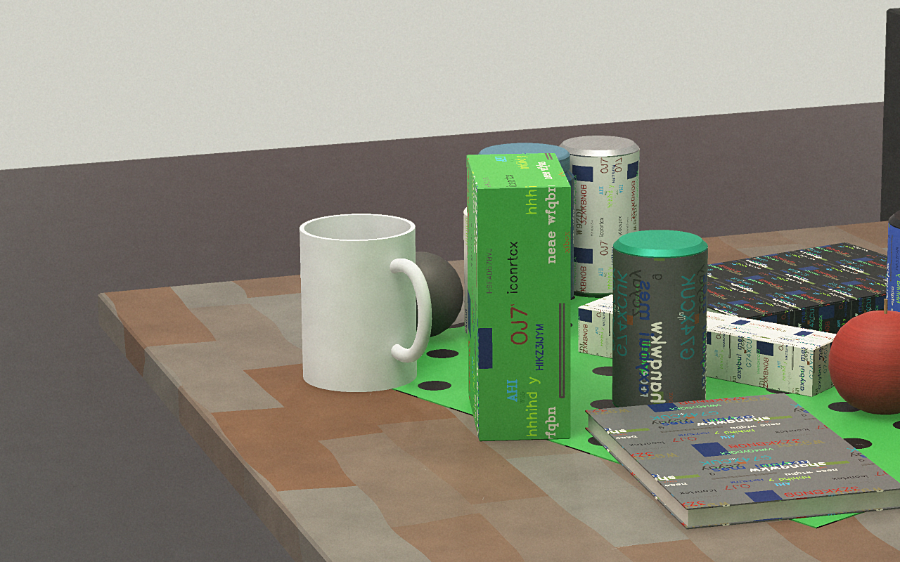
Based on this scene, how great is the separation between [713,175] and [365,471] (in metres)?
4.541

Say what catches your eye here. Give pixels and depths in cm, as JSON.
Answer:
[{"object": "mug", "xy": [361, 303], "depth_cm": 205.2}]

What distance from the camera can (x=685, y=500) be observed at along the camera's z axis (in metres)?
1.789

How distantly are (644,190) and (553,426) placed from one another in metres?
4.320

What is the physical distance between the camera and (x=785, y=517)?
1.794 m

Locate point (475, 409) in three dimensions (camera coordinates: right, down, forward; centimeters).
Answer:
(1.8, 8.9, 198.0)

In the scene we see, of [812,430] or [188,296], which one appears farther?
[188,296]

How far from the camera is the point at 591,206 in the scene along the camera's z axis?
2.295m

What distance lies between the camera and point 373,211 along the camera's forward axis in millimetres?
6076

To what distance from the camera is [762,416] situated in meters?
1.956

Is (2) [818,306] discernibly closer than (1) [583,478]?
No

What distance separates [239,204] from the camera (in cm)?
614.6

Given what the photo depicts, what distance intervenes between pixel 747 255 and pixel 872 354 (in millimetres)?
492

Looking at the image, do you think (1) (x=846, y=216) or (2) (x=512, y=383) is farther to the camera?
(1) (x=846, y=216)

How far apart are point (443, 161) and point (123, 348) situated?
14.120 ft

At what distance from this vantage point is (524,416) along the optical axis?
6.398 feet

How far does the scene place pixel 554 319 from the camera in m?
1.934

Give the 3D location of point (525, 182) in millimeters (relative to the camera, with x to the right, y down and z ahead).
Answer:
(51, -66, 1923)
